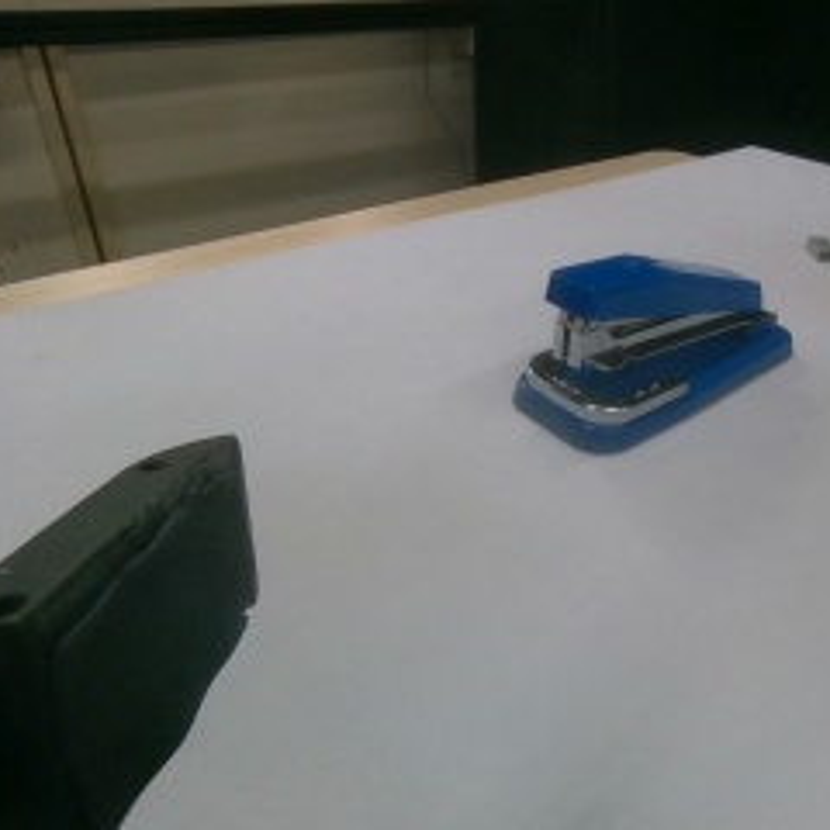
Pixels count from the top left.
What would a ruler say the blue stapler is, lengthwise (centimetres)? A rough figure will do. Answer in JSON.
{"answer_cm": 11}
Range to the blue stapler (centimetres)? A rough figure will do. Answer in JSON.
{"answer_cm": 30}
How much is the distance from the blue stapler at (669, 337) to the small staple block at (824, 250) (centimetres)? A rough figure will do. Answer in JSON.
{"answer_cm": 21}
